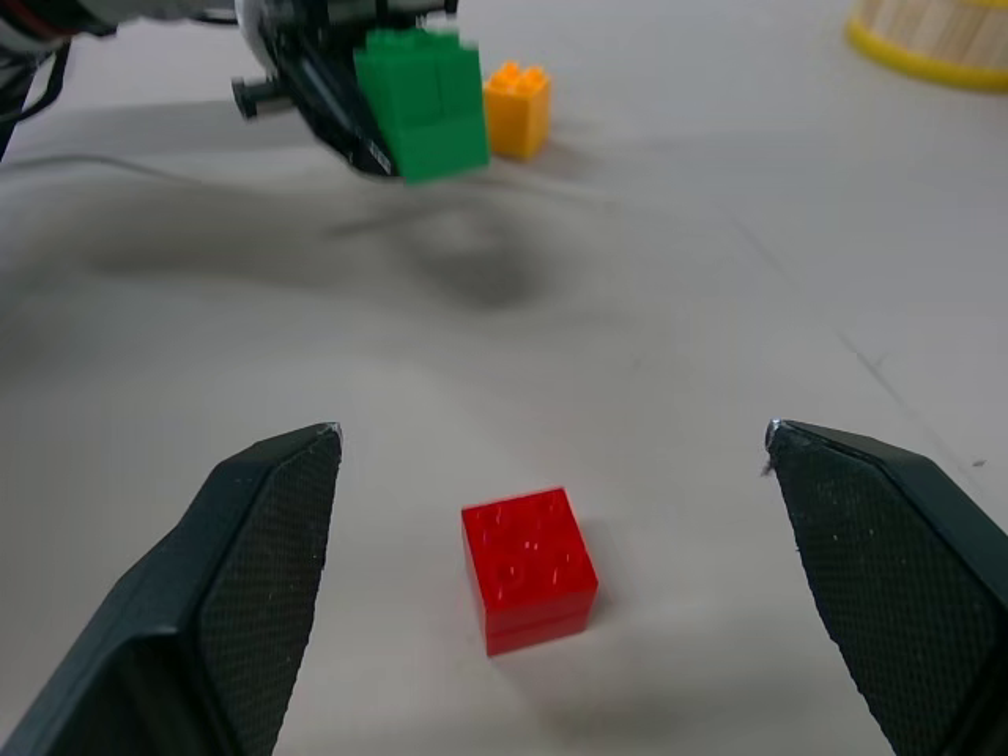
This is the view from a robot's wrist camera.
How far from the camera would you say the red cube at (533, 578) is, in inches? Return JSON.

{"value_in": 6.4}

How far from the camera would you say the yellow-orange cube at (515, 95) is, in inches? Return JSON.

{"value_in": 13.3}

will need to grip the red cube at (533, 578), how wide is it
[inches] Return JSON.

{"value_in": 1.2}

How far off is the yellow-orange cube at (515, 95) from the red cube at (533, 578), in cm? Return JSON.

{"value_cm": 27.0}

